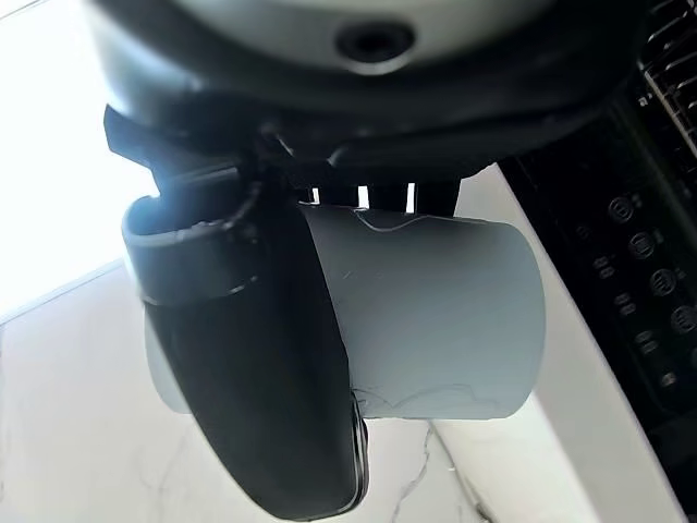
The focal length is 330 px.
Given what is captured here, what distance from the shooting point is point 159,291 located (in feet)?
0.20

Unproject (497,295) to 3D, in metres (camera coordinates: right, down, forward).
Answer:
(0.040, 0.006, 0.086)

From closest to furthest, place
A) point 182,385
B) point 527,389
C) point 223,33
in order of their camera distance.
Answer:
point 223,33, point 182,385, point 527,389

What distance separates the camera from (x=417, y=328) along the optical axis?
0.08 metres

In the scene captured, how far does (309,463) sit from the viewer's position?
7.7cm

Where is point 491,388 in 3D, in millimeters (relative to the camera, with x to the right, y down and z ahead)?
(39, 31, 88)

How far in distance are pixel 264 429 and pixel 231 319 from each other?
0.091 ft

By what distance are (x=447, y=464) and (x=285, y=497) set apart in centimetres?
66.1

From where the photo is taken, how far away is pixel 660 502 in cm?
17.1

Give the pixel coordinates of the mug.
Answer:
(436, 316)

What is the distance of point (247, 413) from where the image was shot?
0.228 ft

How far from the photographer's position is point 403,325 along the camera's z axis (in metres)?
0.08

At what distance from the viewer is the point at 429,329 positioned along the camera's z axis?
0.277ft

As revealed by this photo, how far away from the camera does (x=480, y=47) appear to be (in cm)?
4.3

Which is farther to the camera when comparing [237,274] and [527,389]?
[527,389]

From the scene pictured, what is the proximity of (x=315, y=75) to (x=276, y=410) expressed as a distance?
2.48 inches

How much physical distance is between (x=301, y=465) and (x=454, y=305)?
54 millimetres

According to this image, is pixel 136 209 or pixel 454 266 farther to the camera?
pixel 454 266
